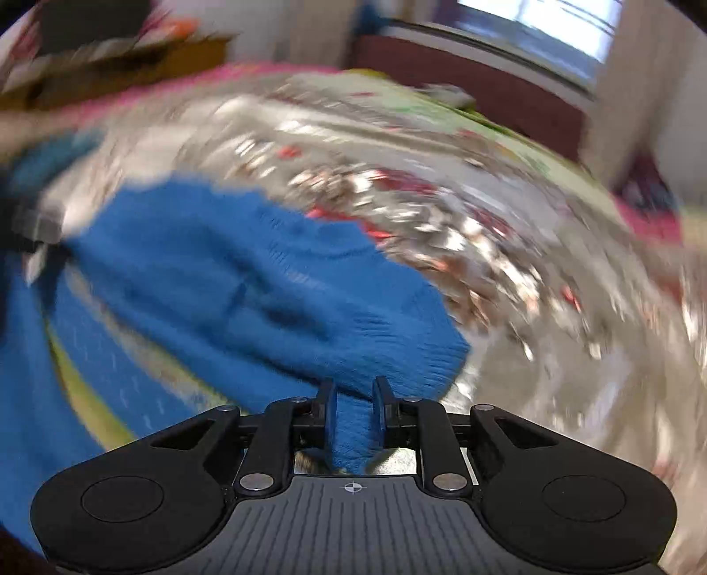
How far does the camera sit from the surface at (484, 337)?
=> The depth is 258mm.
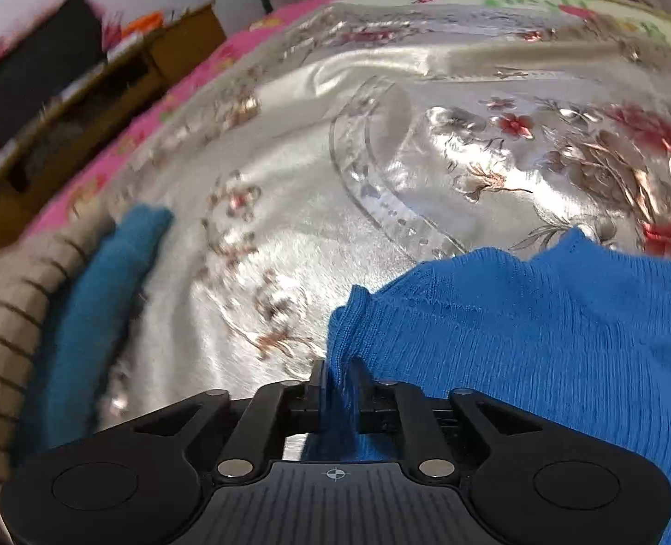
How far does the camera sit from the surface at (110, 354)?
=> The depth is 237mm.
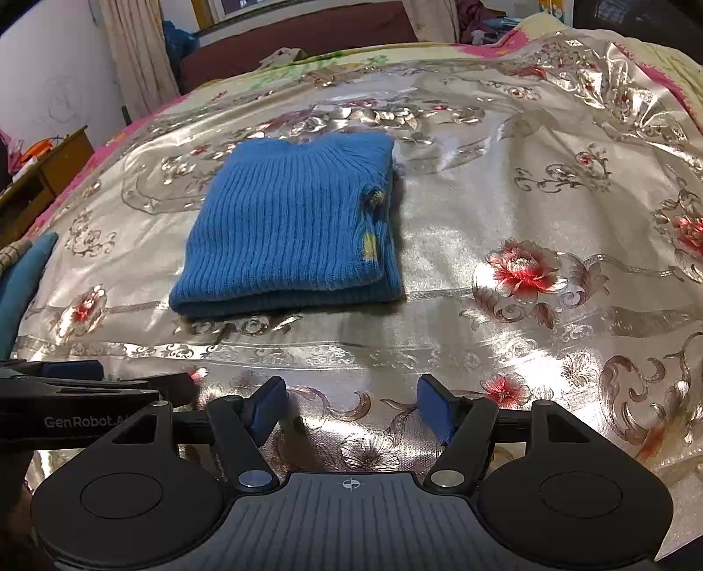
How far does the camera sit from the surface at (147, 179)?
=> The depth is 453mm.
